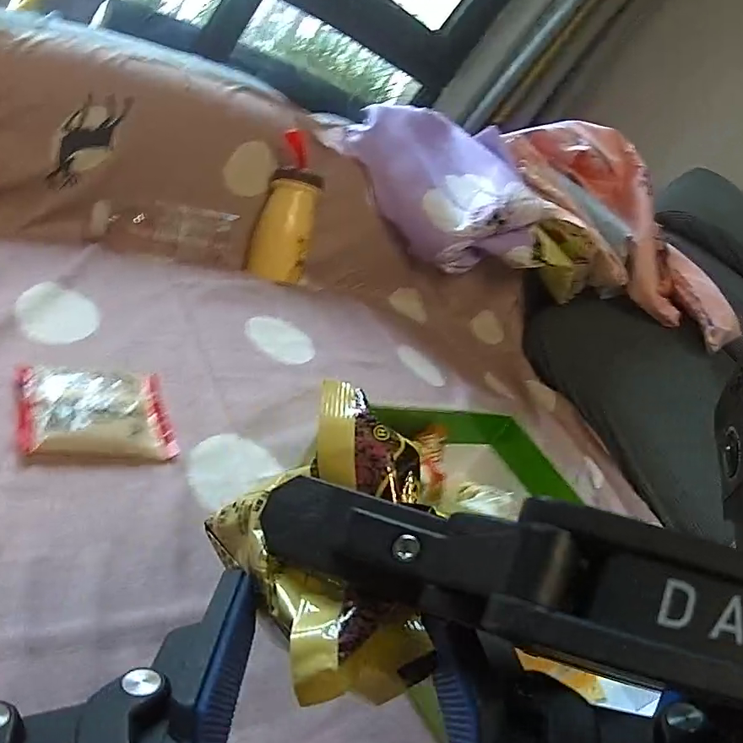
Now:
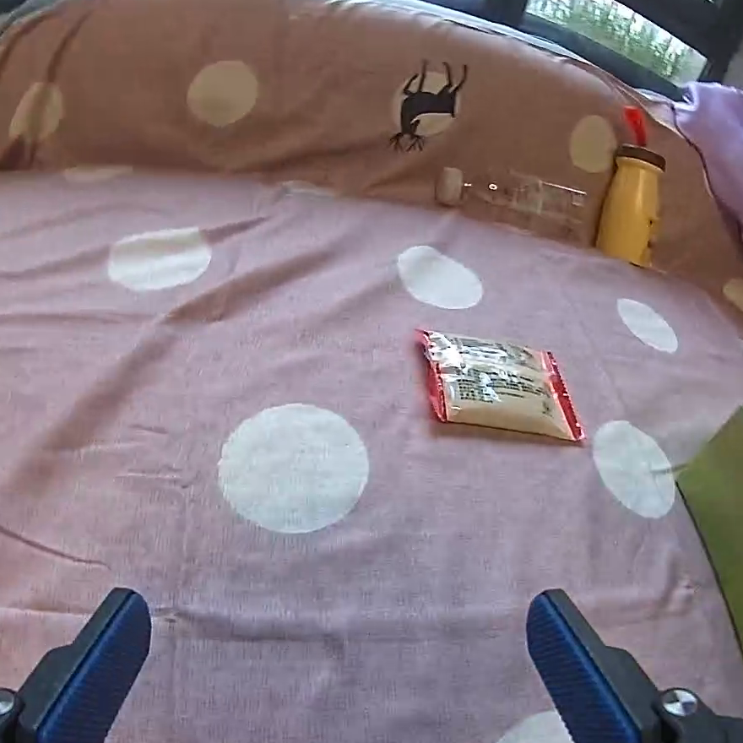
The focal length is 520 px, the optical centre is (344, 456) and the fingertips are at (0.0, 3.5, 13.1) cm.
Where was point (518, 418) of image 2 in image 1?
[107, 442]
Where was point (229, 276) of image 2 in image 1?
out of view
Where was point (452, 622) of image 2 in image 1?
[32, 640]
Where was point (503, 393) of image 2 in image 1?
[91, 420]
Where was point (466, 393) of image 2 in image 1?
[52, 423]
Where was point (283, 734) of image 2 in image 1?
out of view
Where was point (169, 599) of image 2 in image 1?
out of view
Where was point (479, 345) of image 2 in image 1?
[76, 376]
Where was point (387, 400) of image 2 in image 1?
out of view
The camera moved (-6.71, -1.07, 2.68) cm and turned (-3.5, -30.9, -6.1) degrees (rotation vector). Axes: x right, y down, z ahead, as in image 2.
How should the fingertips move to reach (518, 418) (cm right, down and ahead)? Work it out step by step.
Match in image 1: (107, 442)
Lens distortion: too large to triangulate
Depth ≈ 26.3 cm
Right of the camera ≈ 9.2 cm
Down from the camera ≈ -2.0 cm
From the fingertips = (right, down, depth) − fingertips = (9.2, -2.0, 26.3) − (0.0, 3.5, 13.1) = (9.2, -5.5, 13.2) cm
Between the fingers? no
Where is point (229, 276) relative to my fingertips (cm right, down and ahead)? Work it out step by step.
Match in image 1: out of view, so can't triangulate
Depth ≈ 29.3 cm
Right of the camera ≈ -6.9 cm
Down from the camera ≈ -10.8 cm
From the fingertips = (right, down, depth) − fingertips = (-6.9, -10.8, 29.3) − (0.0, 3.5, 13.1) = (-6.9, -14.3, 16.2) cm
Between the fingers? no
